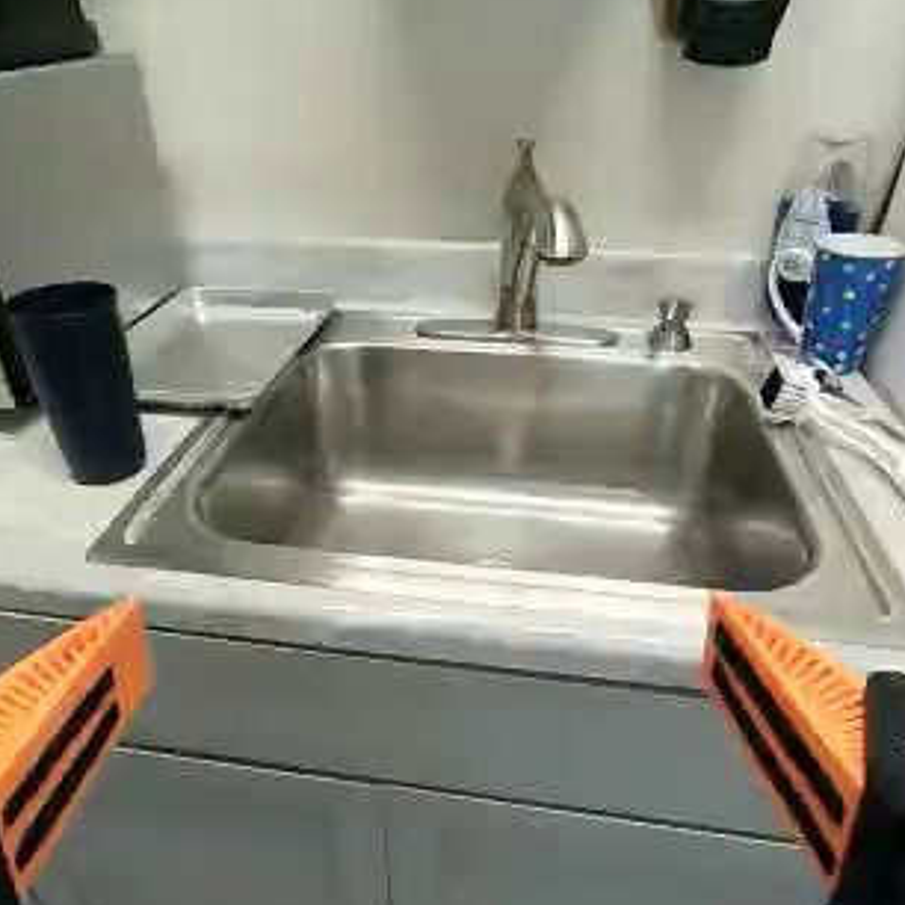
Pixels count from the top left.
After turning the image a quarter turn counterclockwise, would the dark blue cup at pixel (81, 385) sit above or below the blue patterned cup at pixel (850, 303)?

below

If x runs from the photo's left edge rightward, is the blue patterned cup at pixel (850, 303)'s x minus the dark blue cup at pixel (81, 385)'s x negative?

no

